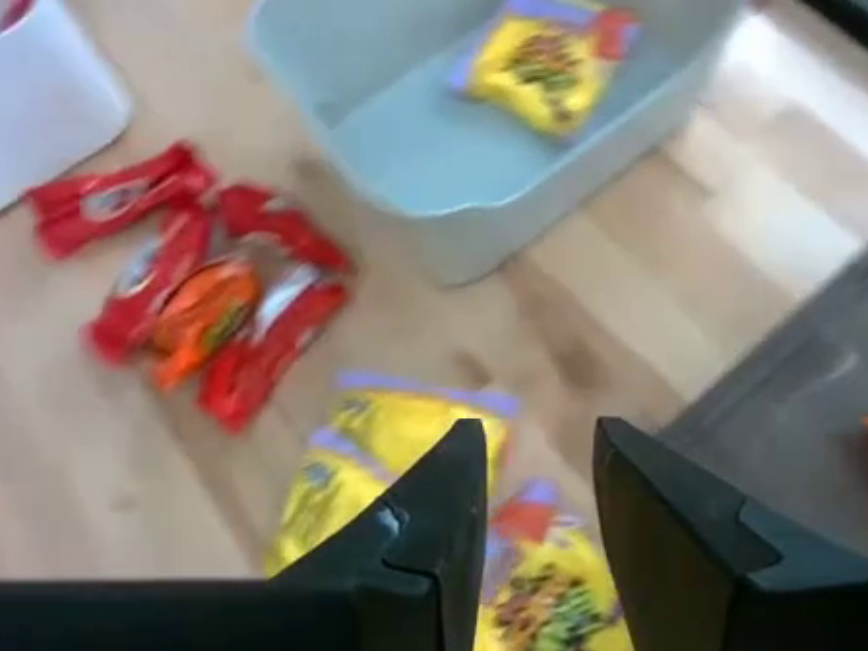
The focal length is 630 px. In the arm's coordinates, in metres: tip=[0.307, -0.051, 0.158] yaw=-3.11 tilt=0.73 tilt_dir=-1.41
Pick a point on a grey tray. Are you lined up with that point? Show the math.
Grey tray: pixel (847, 369)
Spot straight below the gripper: (565, 529)
Error right in the image ≈ 0.127 m
Error up in the image ≈ 0.069 m
Image right, in the arm's axes = (cos(yaw), sin(yaw)) = (cos(-3.11), sin(-3.11)) = (-1.000, -0.032)
Image up, in the arm's axes = (-sin(yaw), cos(yaw)) = (0.032, -1.000)
Move = error right × image right + error up × image up = 0.127 × (-1.000, -0.032) + 0.069 × (0.032, -1.000) = (-0.125, -0.073) m
Goal = tip + move = (0.307, -0.051) + (-0.125, -0.073) = (0.182, -0.124) m
Distance to move = √((-0.125)² + (-0.073)²) = 0.145 m
Lined up (within 0.02 m)? 0.145 ≥ 0.02, so no
